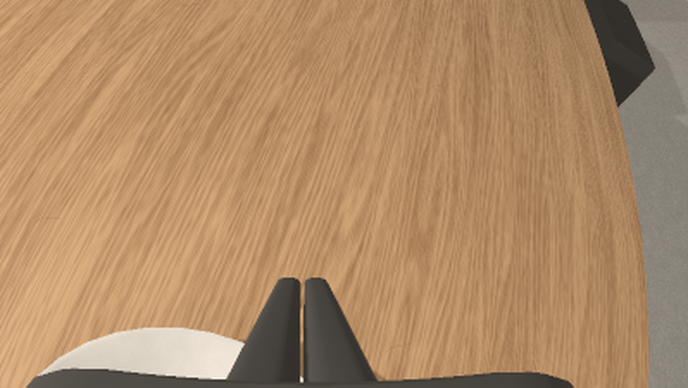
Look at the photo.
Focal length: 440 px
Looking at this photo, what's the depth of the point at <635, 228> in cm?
35.1
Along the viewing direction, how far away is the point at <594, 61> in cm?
48.0
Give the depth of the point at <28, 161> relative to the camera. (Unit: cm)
24.1
